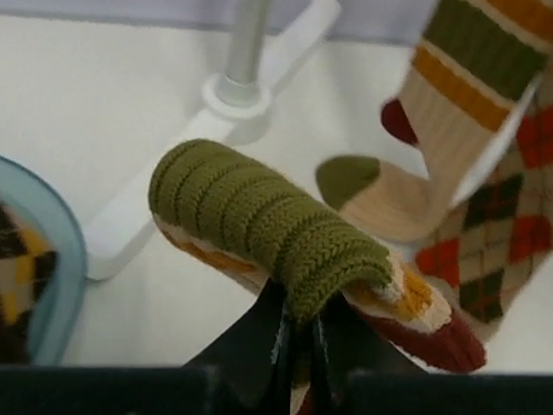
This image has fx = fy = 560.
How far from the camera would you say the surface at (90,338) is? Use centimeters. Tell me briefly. The surface at (90,338) sits 31.9 cm from the camera.
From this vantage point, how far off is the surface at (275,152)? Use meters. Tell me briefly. The z-distance from the camera to the surface at (275,152) is 0.437 m.
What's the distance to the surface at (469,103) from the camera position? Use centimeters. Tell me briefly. Relative to the camera, the surface at (469,103) sits at a depth of 30.7 cm.
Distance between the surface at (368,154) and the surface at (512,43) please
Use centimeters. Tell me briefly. The distance separating the surface at (368,154) and the surface at (512,43) is roughly 18.8 cm.
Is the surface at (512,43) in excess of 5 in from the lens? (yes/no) yes
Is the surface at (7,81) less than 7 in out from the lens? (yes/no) no
